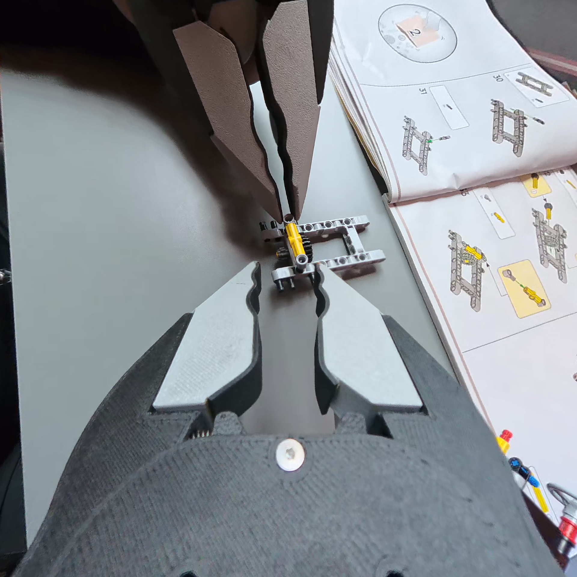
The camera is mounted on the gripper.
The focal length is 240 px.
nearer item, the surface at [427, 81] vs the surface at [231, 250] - The surface at [231, 250].
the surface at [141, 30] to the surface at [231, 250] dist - 11.6 centimetres.
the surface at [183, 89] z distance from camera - 11.7 centimetres.
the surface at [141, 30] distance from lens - 10.5 centimetres.
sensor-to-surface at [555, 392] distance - 17.7 centimetres.
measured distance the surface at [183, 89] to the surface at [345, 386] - 14.9 centimetres.
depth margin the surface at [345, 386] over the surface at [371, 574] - 3.1 centimetres.
